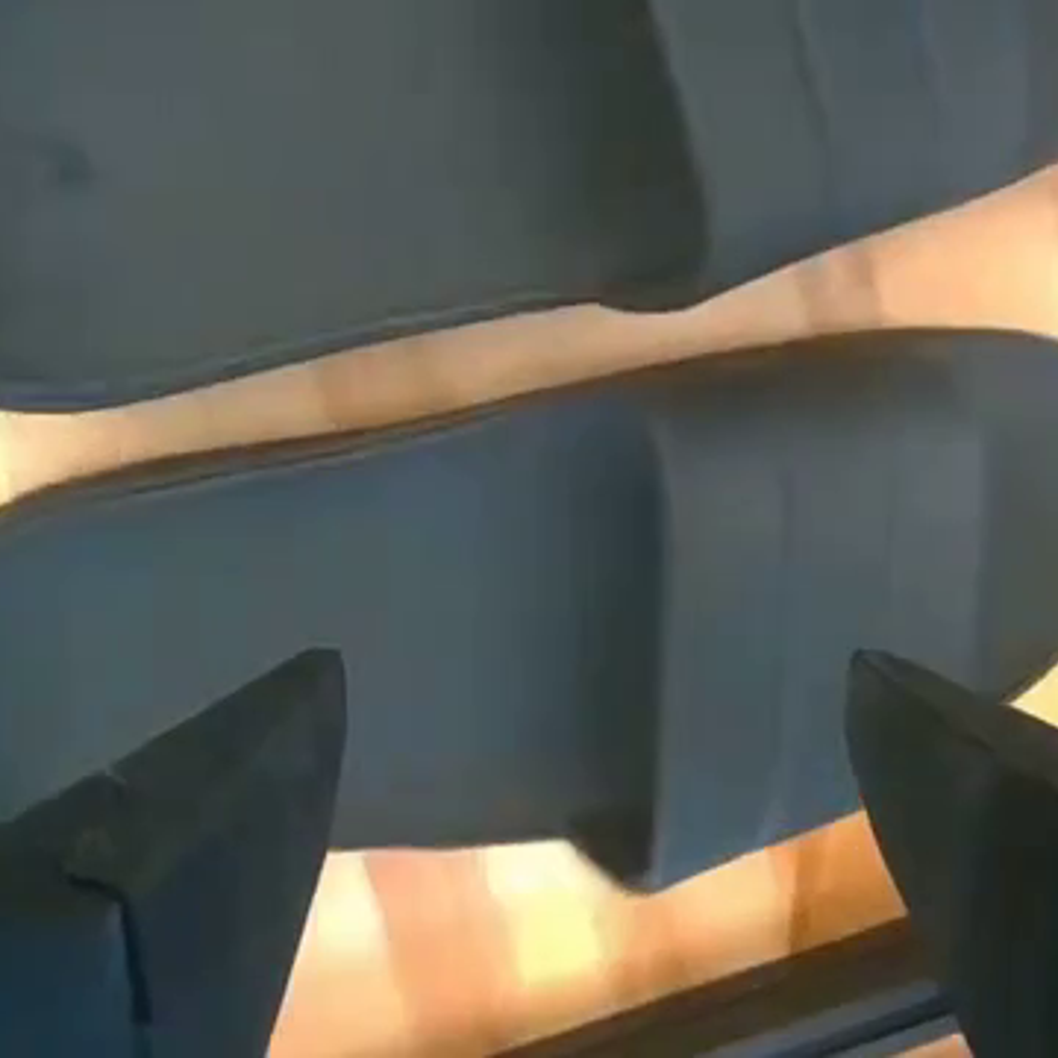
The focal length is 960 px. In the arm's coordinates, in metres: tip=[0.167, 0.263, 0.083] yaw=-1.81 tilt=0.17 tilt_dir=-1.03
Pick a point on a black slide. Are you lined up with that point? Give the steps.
Black slide: pixel (598, 568)
Going straight down, the gripper lands at: (526, 517)
Gap right in the image ≈ 0.015 m
Gap up in the image ≈ -0.011 m
Image right, in the arm's axes = (cos(yaw), sin(yaw)) = (cos(-1.81), sin(-1.81)) = (-0.237, -0.972)
Image up, in the arm's axes = (-sin(yaw), cos(yaw)) = (0.972, -0.237)
Move = gap right × image right + gap up × image up = 0.015 × (-0.237, -0.972) + (-0.011) × (0.972, -0.237) = (-0.014, -0.012) m
Target = tip + move = (0.167, 0.263) + (-0.014, -0.012) = (0.153, 0.251) m
Distance to move = √((-0.014)² + (-0.012)²) = 0.018 m
Lined up (within 0.02 m)? 0.018 < 0.02, so yes
